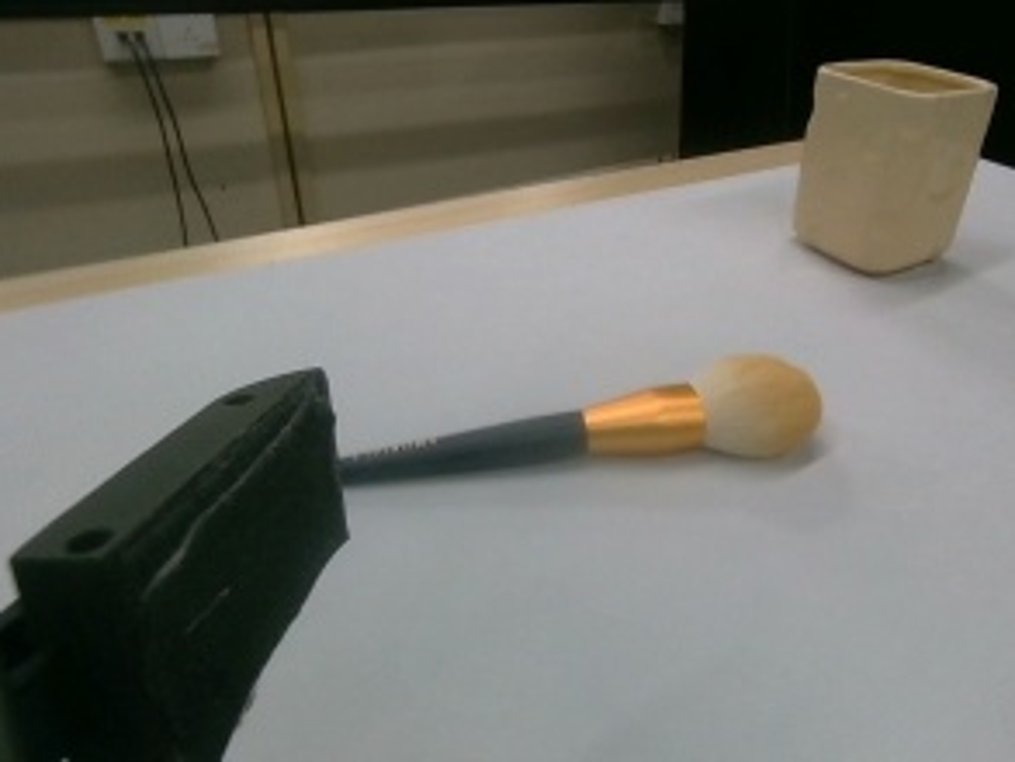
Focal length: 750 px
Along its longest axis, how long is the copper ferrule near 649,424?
0.046 m, roughly.
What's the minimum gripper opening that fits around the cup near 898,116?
Looks like 0.096 m.
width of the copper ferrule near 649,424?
roughly 0.023 m
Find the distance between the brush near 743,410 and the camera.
Depth: 0.288 m.
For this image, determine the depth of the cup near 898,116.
The camera is 0.400 m from the cup near 898,116.
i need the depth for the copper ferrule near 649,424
The depth is 0.288 m.
